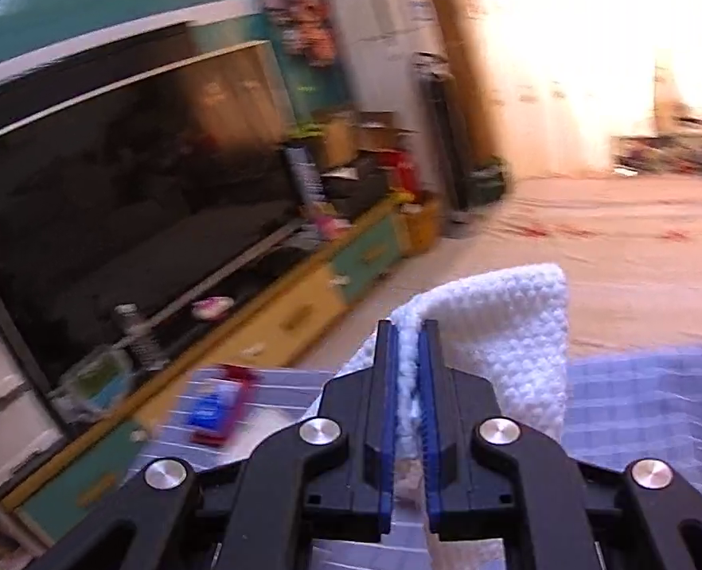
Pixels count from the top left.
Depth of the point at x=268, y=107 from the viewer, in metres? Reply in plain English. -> I'd say 2.03 m.
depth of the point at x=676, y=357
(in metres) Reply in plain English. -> About 0.42 m.
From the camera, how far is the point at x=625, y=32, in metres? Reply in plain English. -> 2.00 m or so.
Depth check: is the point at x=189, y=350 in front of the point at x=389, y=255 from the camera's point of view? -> yes
